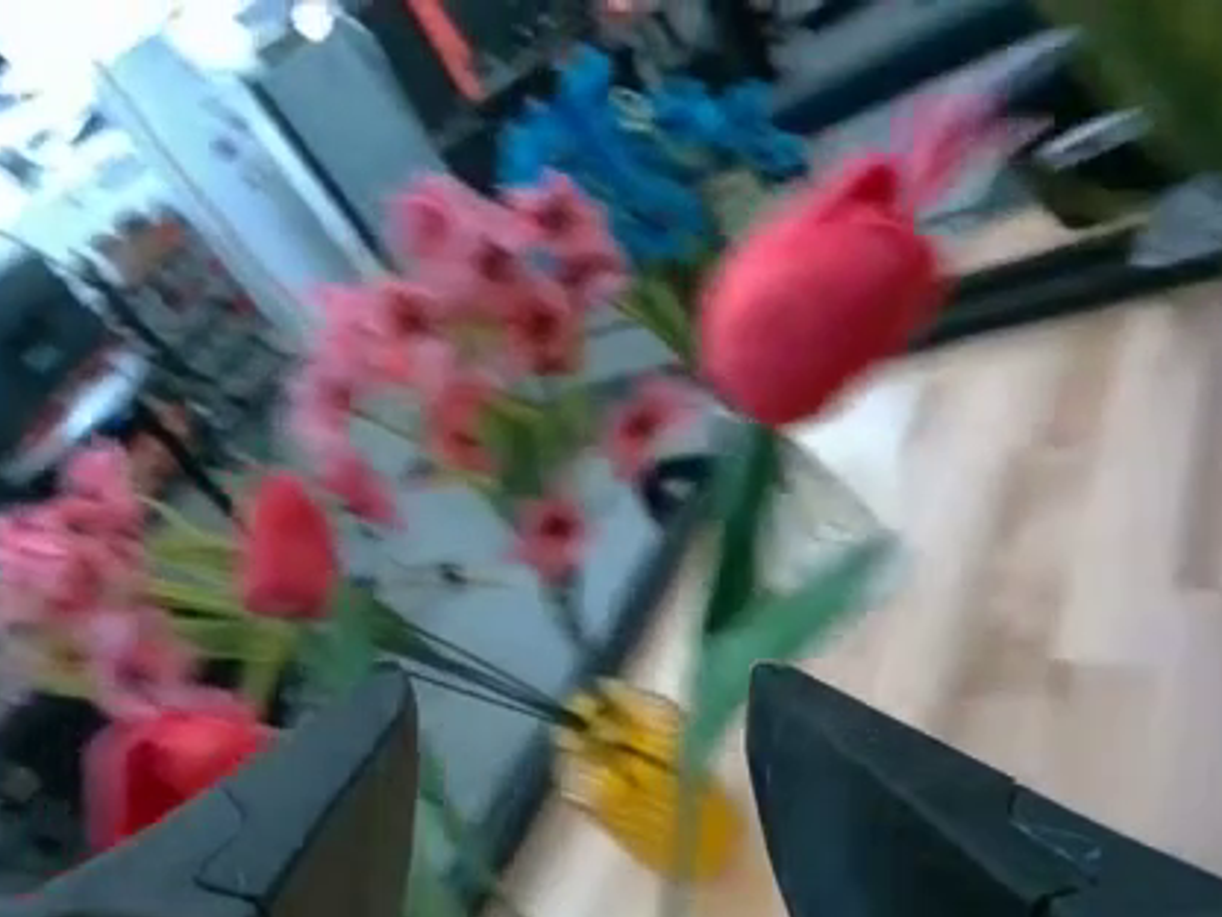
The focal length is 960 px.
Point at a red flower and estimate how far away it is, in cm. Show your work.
Pixel: (286, 562)
Edge pixels: (287, 474), (287, 618)
Size in the image = 618 - 474 = 144 px
Physical size ≈ 4.3 cm
Distance from the camera = focal length × physical size / size in the image = 960 × 4.3 / 144 = 28.7 cm
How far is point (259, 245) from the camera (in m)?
5.417
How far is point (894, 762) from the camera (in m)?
0.079
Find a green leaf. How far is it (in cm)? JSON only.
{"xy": [747, 465], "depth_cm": 18.1}
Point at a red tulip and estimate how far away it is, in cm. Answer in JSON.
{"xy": [168, 753], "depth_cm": 14.4}
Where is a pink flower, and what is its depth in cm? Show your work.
Pixel: (656, 410)
Edge pixels: (611, 461), (678, 383)
Size in the image = √((678 - 611)² + (461 - 383)²) = 103 px
Physical size ≈ 3.1 cm
Distance from the camera = focal length × physical size / size in the image = 960 × 3.1 / 103 = 28.9 cm
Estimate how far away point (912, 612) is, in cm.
53.7
